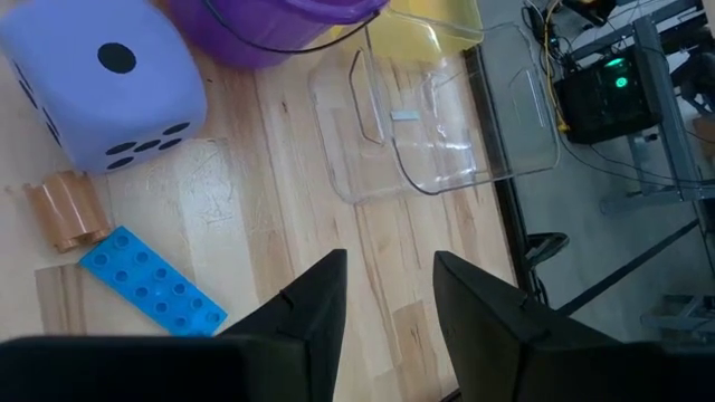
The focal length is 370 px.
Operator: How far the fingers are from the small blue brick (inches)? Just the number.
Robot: 8.0
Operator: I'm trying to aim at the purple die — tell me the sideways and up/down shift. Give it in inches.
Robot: left 5.6, up 2.0
